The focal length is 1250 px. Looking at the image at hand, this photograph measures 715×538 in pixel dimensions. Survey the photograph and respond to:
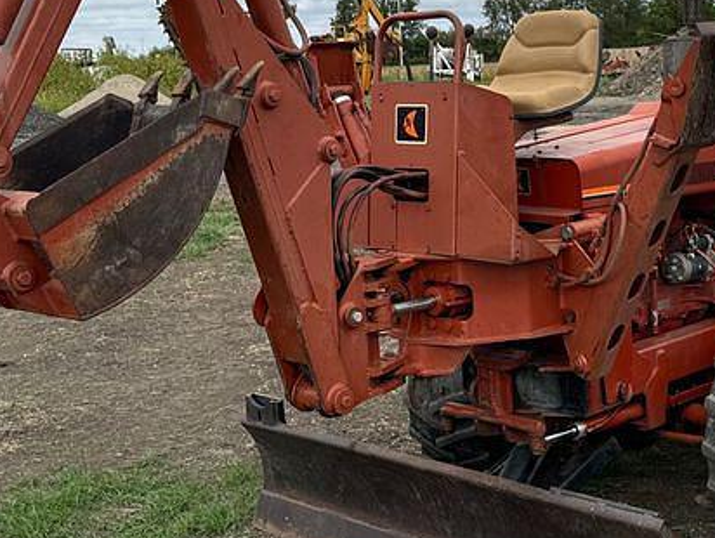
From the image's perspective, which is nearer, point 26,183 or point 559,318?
point 26,183

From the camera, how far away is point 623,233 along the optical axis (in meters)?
4.46

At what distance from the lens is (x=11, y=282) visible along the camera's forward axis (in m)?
3.48

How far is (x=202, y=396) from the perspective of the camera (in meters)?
7.56

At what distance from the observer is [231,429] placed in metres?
6.83

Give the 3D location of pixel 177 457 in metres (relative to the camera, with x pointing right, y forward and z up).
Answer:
(-0.90, 6.42, -0.94)

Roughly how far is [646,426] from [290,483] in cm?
147

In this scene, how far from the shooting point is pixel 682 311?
530 centimetres

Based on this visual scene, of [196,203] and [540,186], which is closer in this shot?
[196,203]

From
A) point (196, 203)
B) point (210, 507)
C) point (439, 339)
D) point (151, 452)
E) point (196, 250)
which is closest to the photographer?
point (196, 203)

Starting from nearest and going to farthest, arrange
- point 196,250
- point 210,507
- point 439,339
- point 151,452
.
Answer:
point 439,339, point 210,507, point 151,452, point 196,250

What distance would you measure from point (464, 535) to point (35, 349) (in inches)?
205

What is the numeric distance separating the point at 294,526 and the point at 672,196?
2.01 meters

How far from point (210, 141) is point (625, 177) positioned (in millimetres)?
1711

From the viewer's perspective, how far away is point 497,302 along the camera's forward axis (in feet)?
14.8

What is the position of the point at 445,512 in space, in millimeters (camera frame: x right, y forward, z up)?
(321, 4597, -888)

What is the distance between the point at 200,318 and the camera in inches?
385

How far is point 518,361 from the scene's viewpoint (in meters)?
4.80

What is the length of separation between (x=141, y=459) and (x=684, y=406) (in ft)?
9.06

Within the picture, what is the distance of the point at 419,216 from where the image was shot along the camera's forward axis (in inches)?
177

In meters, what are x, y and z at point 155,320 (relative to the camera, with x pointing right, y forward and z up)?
(-1.54, 9.80, -0.39)

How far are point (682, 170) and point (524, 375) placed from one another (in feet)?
3.33

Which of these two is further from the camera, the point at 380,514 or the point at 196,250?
the point at 196,250
